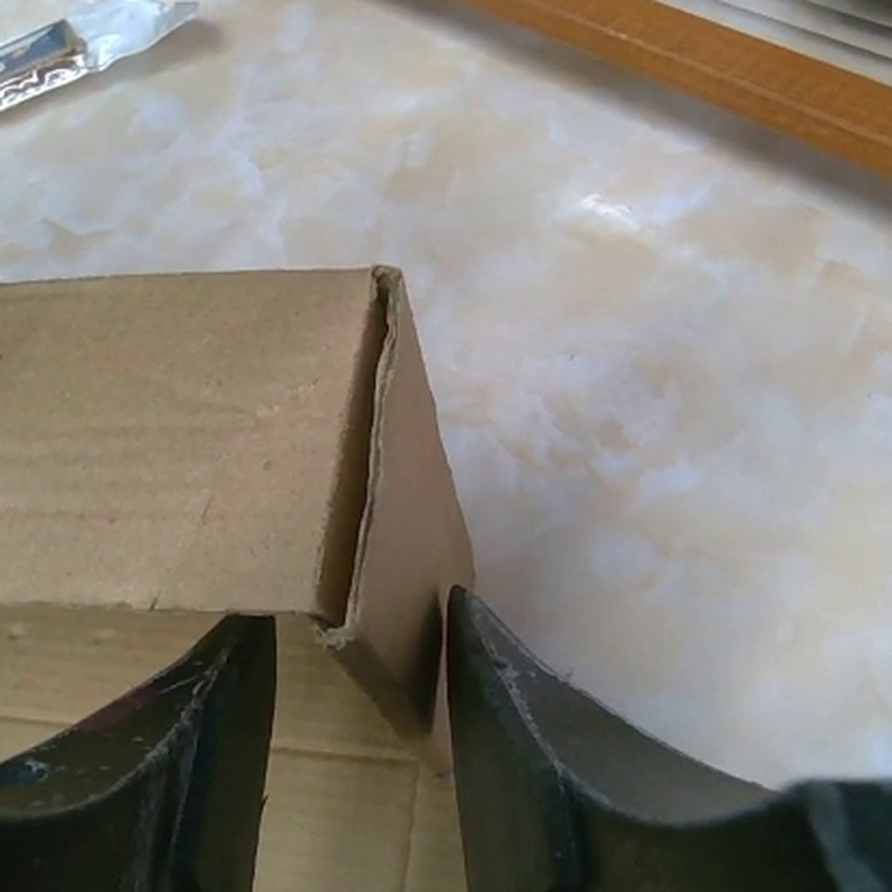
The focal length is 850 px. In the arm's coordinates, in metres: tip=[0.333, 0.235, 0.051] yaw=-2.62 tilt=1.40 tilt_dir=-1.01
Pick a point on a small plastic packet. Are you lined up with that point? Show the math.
Small plastic packet: at (65, 46)
Spot straight below the gripper: (363, 614)
Gap right in the picture ≈ -0.115 m
Gap up in the picture ≈ 0.231 m
Picture right, in the arm's axes = (cos(yaw), sin(yaw)) = (cos(-2.62), sin(-2.62)) = (-0.867, -0.498)
Picture up, in the arm's axes = (-sin(yaw), cos(yaw)) = (0.498, -0.867)
Move = gap right × picture right + gap up × picture up = -0.115 × (-0.867, -0.498) + 0.231 × (0.498, -0.867) = (0.215, -0.143) m
Goal = tip + move = (0.333, 0.235) + (0.215, -0.143) = (0.548, 0.092) m
Length of the move = √(0.215² + (-0.143)²) = 0.258 m
Lined up (within 0.02 m)? 0.258 ≥ 0.02, so no
